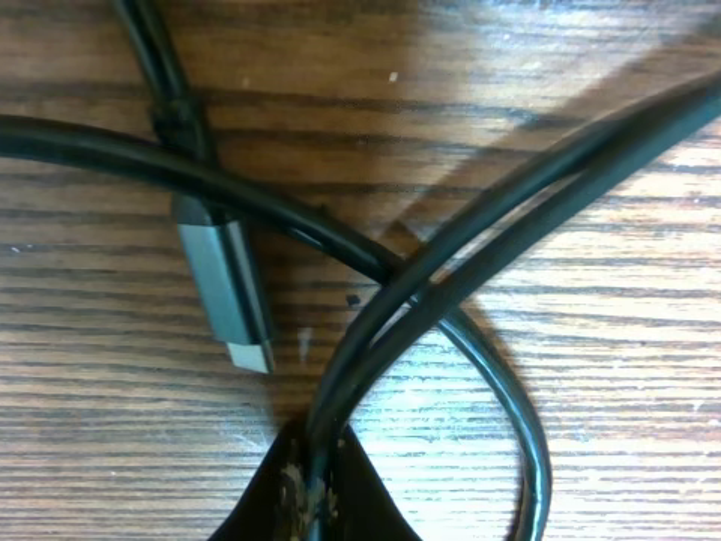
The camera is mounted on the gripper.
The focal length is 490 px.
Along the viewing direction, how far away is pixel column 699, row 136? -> 0.069 meters
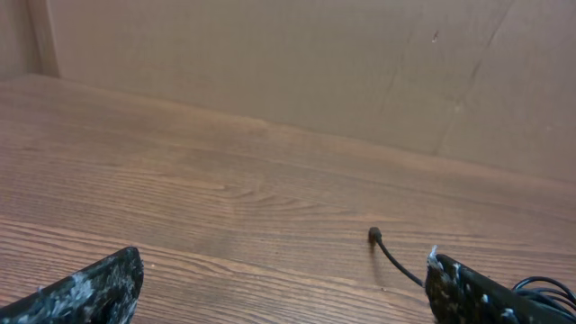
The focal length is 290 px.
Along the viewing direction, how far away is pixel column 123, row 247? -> 0.283 meters
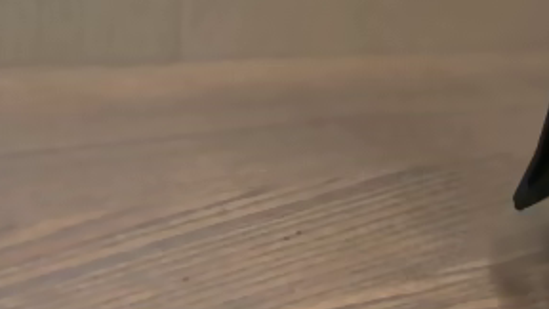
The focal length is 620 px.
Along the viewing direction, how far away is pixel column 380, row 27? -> 0.795 meters
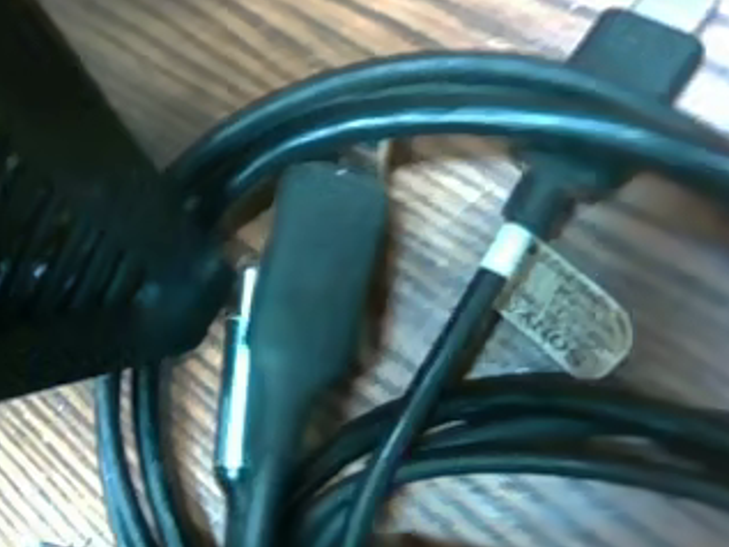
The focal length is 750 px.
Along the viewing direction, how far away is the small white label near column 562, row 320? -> 0.100 meters
